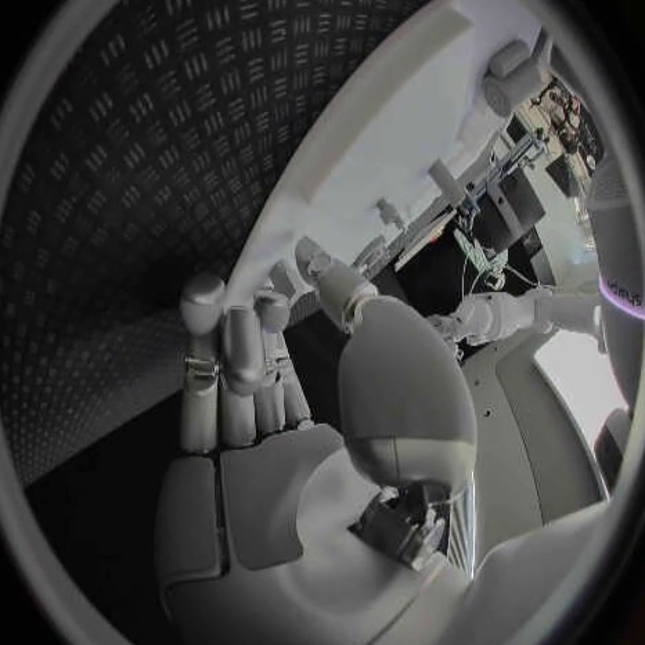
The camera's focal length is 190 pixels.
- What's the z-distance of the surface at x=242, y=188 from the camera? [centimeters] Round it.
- 7 centimeters
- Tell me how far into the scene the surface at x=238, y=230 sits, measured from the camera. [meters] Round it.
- 0.09 meters
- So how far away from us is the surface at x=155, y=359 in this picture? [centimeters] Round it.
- 11 centimeters
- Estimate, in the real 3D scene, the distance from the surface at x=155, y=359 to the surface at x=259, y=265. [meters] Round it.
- 0.11 meters
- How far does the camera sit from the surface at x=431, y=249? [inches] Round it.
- 109 inches
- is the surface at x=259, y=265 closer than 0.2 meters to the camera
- yes
